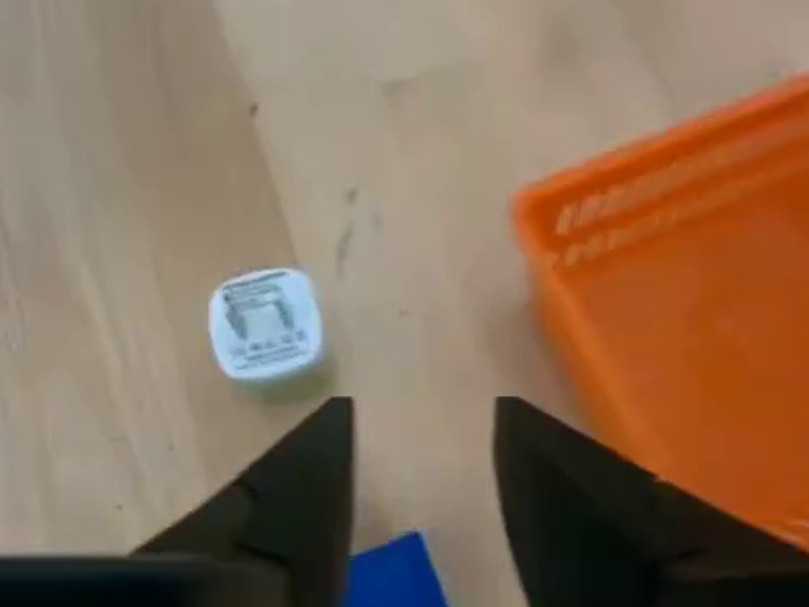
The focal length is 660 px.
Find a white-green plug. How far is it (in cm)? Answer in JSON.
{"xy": [264, 323], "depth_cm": 17.8}
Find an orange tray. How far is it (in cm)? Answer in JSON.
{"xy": [765, 328], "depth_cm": 20.2}
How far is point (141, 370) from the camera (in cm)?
21.0
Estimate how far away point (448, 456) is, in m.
0.197
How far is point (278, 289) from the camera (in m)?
0.180
